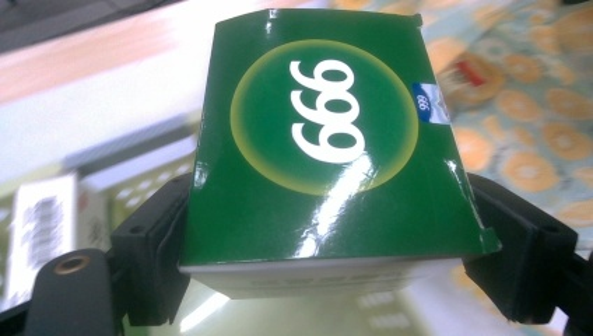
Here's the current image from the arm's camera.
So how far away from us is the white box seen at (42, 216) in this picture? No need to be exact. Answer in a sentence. The white box seen at (42, 216) sits 16 cm from the camera.
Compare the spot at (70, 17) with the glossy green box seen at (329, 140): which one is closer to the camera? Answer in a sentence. The spot at (70, 17) and the glossy green box seen at (329, 140) differ in depth, and the closer of them is the glossy green box seen at (329, 140).
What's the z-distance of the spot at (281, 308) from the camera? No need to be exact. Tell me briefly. The spot at (281, 308) is at a depth of 23 cm.
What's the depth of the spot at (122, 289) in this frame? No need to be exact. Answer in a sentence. Looking through the camera, the spot at (122, 289) is about 6 cm away.
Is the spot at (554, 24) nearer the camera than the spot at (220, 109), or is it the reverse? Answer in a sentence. Depth-wise, of the spot at (554, 24) and the spot at (220, 109), the nearer is the spot at (220, 109).
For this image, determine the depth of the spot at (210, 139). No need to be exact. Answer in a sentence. Relative to the camera, the spot at (210, 139) sits at a depth of 8 cm.
